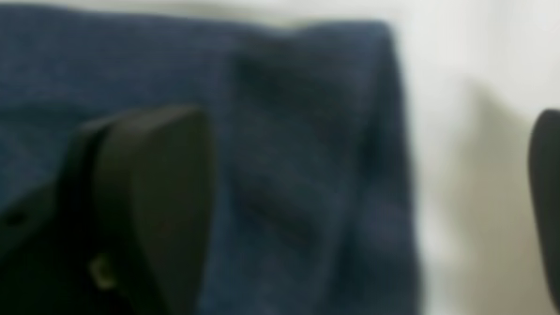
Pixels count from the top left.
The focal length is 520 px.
the spot at x=473, y=235 depth (from camera): 14.4 centimetres
the spot at x=298, y=222 camera range: 14.8 centimetres
the spot at x=53, y=310 z distance from camera: 7.5 centimetres
the spot at x=467, y=62 depth (from camera): 15.1 centimetres
the spot at x=253, y=198 depth estimate: 14.6 centimetres
